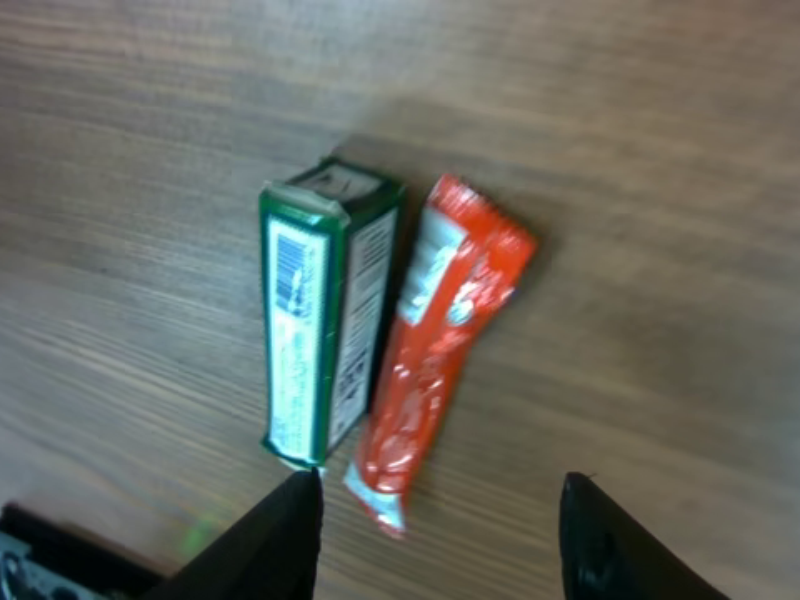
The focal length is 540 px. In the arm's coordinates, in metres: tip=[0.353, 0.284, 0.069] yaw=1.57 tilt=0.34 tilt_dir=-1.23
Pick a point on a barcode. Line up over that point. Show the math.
Barcode: at (442, 234)
Where the gripper would land: (527, 284)
Error right in the image ≈ -0.024 m
Error up in the image ≈ 0.016 m
Image right, in the arm's axes = (cos(yaw), sin(yaw)) = (cos(1.57), sin(1.57)) = (0.001, 1.000)
Image up, in the arm's axes = (-sin(yaw), cos(yaw)) = (-1.000, 0.001)
Move = error right * image right + error up * image up = -0.024 * (0.001, 1.000) + 0.016 * (-1.000, 0.001) = (-0.016, -0.024) m
Target = tip + move = (0.353, 0.284) + (-0.016, -0.024) = (0.337, 0.260) m
Distance to move = sqrt((-0.016)^2 + (-0.024)^2) = 0.029 m
Lined up before the move (within 0.02 m)? 0.029 >= 0.02, so no
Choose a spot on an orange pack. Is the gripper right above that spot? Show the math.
Orange pack: at (472, 247)
Where the gripper would land: (527, 284)
Error right in the image ≈ -0.015 m
Error up in the image ≈ 0.014 m
Image right, in the arm's axes = (cos(yaw), sin(yaw)) = (cos(1.57), sin(1.57)) = (0.001, 1.000)
Image up, in the arm's axes = (-sin(yaw), cos(yaw)) = (-1.000, 0.001)
Move = error right * image right + error up * image up = -0.015 * (0.001, 1.000) + 0.014 * (-1.000, 0.001) = (-0.014, -0.015) m
Target = tip + move = (0.353, 0.284) + (-0.014, -0.015) = (0.339, 0.269) m
Distance to move = sqrt((-0.014)^2 + (-0.015)^2) = 0.021 m
Lined up (within 0.02 m)? 0.021 >= 0.02, so no
